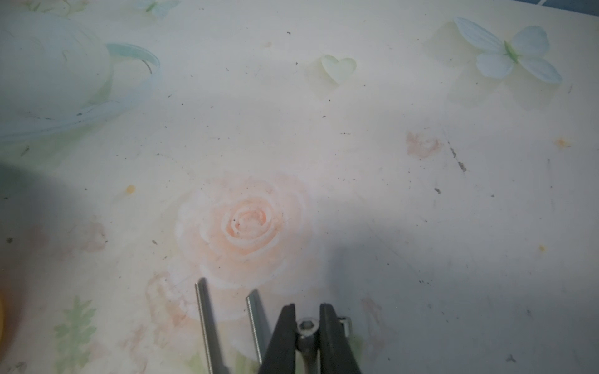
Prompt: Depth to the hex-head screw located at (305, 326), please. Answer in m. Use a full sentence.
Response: The hex-head screw located at (305, 326) is at a depth of 0.085m.

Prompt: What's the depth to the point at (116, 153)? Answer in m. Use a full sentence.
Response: Relative to the camera, the point at (116, 153) sits at a depth of 0.160m.

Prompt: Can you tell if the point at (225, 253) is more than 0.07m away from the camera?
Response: yes

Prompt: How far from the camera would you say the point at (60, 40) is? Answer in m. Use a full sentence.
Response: Along the camera's viewing axis, the point at (60, 40) is 0.194m out.

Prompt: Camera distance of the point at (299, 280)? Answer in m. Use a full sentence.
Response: From the viewpoint of this photo, the point at (299, 280) is 0.138m away.

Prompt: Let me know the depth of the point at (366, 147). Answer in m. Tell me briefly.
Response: The point at (366, 147) appears at a camera distance of 0.176m.

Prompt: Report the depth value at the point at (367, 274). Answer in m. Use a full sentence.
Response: The image puts the point at (367, 274) at a depth of 0.142m.

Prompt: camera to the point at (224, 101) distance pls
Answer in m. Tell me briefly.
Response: The point at (224, 101) sits 0.182m from the camera.

